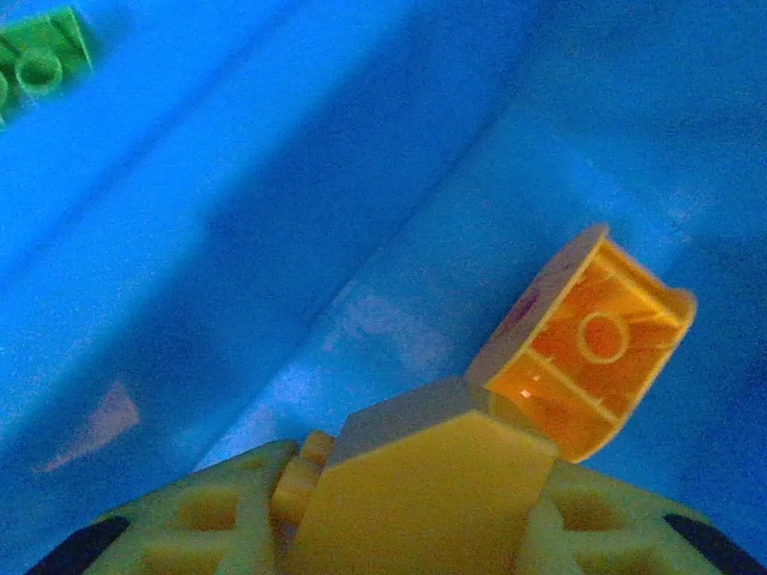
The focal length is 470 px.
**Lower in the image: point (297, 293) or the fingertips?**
The fingertips

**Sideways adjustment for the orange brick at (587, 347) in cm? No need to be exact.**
Right: 5 centimetres

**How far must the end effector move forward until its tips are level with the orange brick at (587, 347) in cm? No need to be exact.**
3 centimetres

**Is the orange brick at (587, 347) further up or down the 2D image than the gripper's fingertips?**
Up

